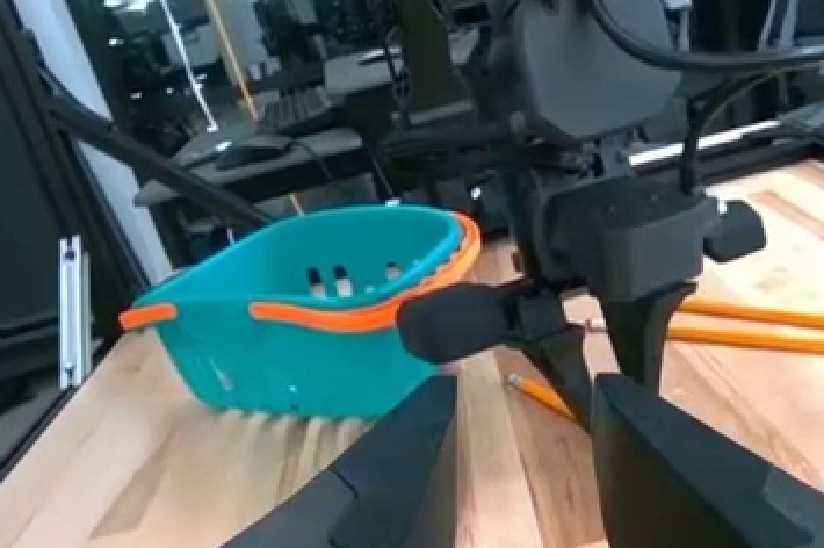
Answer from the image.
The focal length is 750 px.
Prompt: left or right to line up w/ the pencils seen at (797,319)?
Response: right

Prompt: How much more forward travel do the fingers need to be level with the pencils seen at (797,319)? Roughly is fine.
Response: 349 mm

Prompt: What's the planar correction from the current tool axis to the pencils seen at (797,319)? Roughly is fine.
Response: 208 mm to the right / 140 mm down

